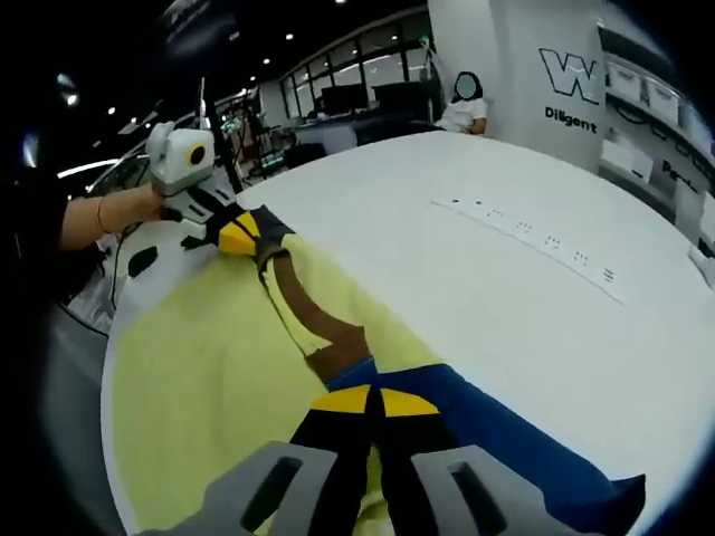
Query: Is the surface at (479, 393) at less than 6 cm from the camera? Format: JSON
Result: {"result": false}
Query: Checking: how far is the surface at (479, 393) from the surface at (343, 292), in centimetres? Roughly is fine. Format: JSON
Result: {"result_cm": 13}
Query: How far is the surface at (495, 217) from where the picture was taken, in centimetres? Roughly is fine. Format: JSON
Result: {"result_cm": 27}
